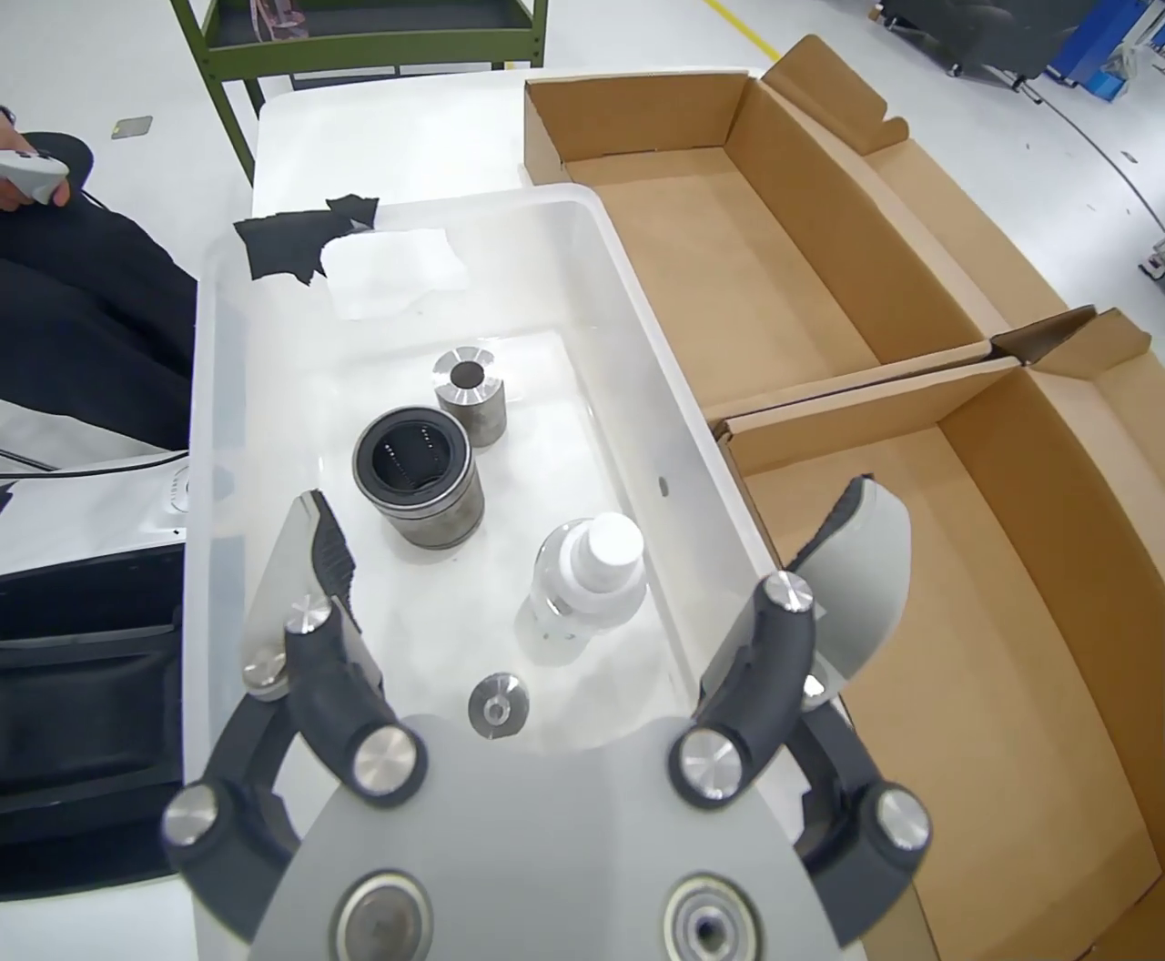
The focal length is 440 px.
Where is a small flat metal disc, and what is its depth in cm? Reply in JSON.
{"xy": [498, 704], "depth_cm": 17.4}
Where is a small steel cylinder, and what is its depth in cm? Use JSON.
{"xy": [471, 393], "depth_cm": 22.9}
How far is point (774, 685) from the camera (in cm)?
6.9
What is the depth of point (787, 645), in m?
0.074
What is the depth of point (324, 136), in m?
0.391
